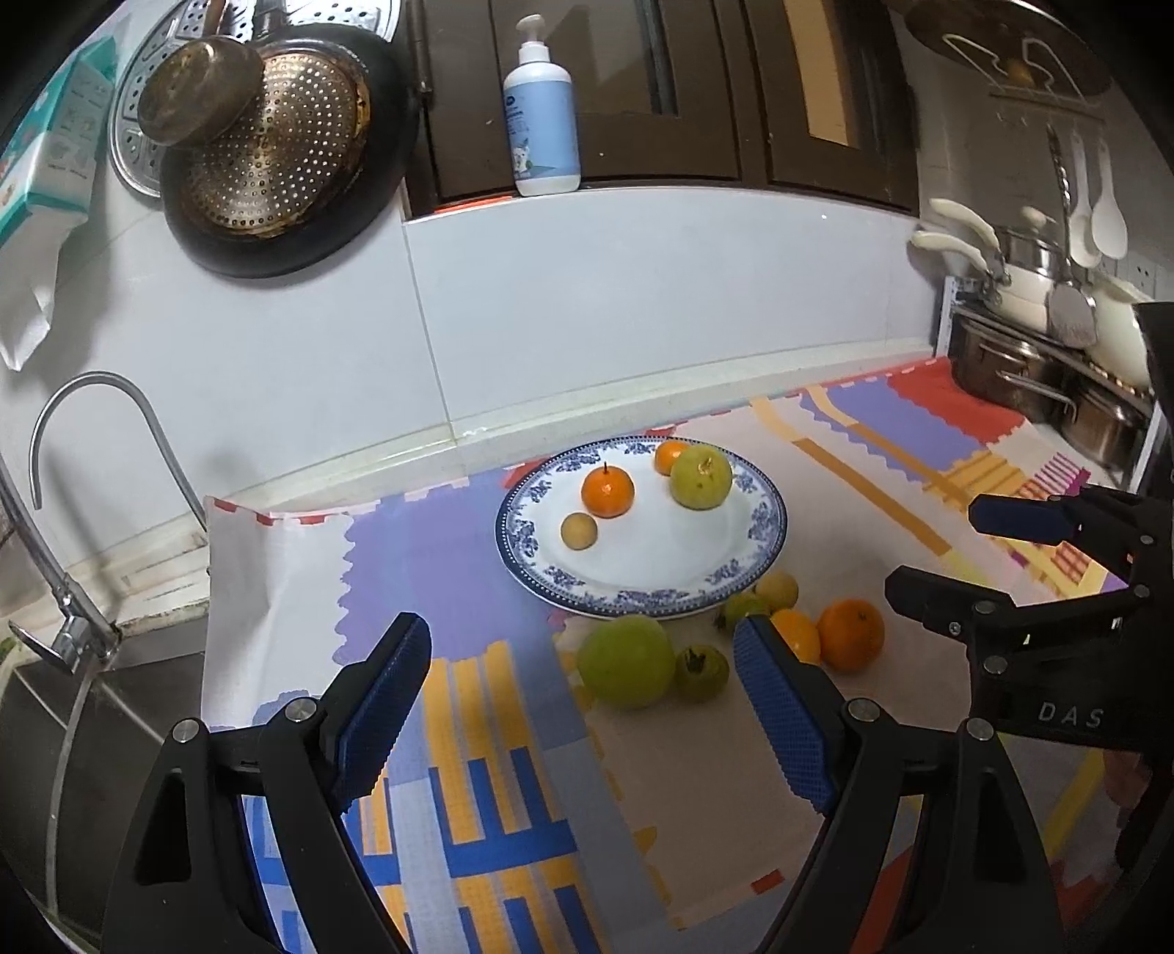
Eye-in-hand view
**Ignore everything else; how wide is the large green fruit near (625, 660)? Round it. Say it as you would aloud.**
Two inches.

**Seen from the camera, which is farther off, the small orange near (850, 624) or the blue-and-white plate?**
The blue-and-white plate.

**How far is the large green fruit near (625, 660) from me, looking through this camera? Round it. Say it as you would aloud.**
Eight inches.

